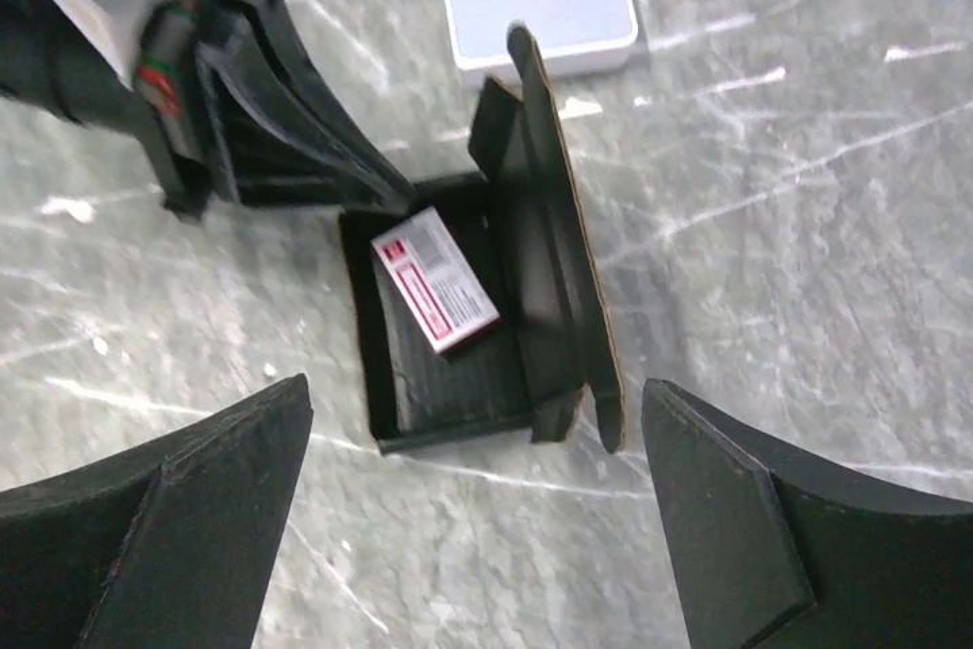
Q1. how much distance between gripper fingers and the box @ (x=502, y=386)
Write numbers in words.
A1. sixteen centimetres

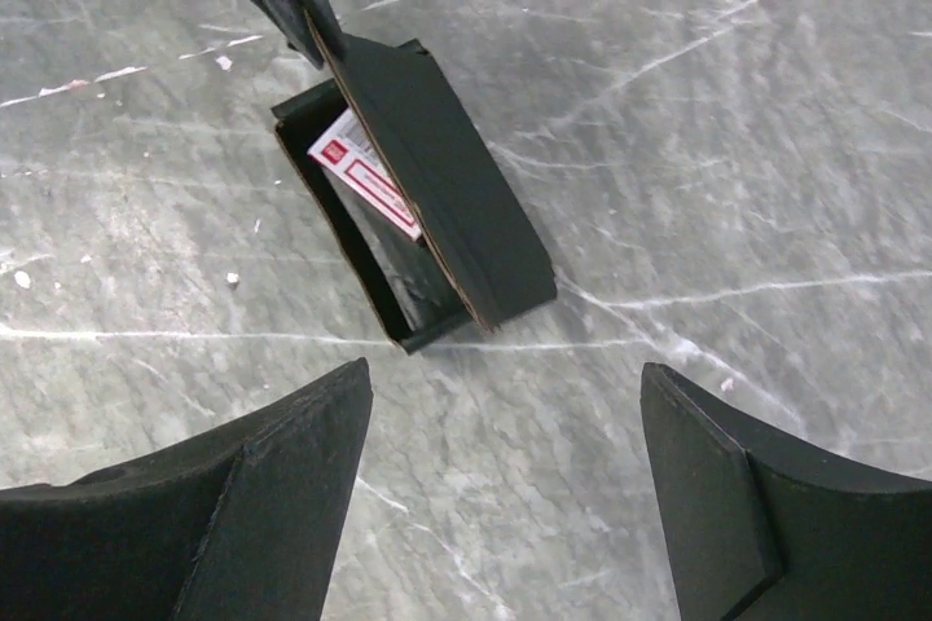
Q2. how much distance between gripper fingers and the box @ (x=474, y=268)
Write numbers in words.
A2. eight centimetres

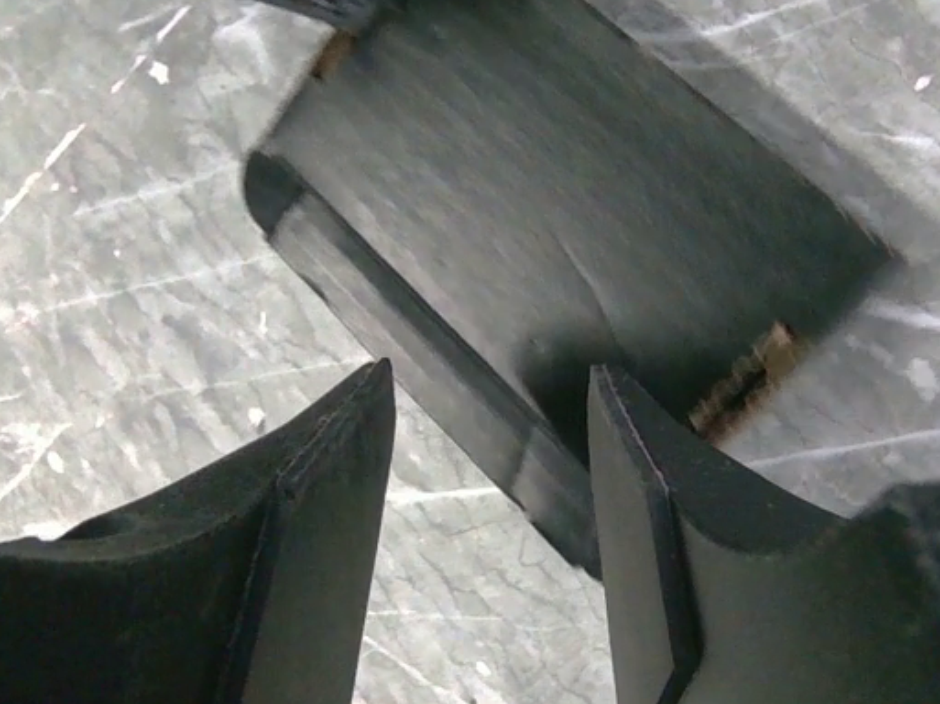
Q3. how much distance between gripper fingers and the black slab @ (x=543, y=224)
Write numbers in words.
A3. four centimetres

